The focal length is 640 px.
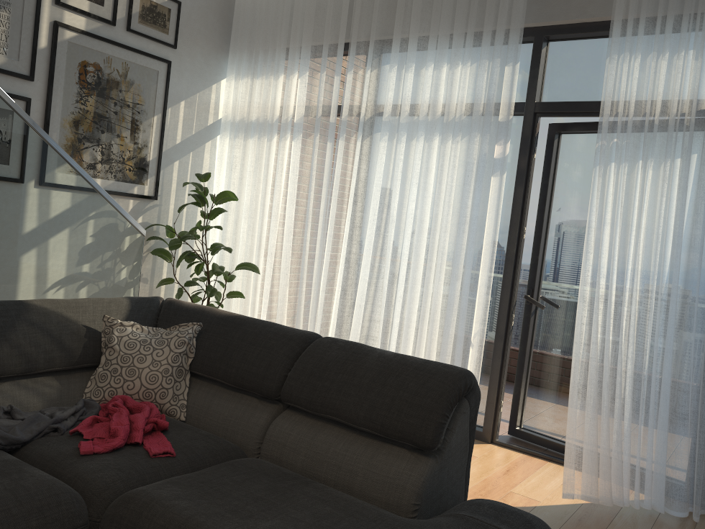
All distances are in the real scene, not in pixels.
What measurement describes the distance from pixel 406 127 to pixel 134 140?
73.4 inches

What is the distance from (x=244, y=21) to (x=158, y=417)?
3.44 metres

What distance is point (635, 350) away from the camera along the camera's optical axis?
313 cm

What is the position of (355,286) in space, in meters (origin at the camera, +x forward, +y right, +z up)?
(4.26, 0.02, -0.14)

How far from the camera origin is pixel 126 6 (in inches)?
164

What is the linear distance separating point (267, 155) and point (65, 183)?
1.96 metres

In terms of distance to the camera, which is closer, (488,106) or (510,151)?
(488,106)

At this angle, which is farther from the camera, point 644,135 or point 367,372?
point 644,135

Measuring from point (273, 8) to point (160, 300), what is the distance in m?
2.64

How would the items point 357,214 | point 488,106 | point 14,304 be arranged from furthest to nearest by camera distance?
point 357,214 → point 488,106 → point 14,304

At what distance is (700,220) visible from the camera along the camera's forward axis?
9.90 ft

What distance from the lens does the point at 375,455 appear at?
208 cm

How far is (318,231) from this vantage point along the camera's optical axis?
4.32 metres

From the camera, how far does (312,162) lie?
4.37 metres

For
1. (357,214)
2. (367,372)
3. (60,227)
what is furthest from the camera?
(357,214)

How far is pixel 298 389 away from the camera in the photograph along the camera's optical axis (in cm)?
229

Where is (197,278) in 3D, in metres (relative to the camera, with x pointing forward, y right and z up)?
(4.70, -1.14, -0.10)

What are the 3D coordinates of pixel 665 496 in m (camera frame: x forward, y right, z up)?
(3.08, 1.50, -1.11)

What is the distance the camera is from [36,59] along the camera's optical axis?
147 inches

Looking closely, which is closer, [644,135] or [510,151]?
[644,135]

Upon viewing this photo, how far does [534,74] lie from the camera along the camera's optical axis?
376 cm

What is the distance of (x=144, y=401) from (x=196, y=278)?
2290 mm

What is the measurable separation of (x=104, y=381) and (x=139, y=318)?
1.32ft
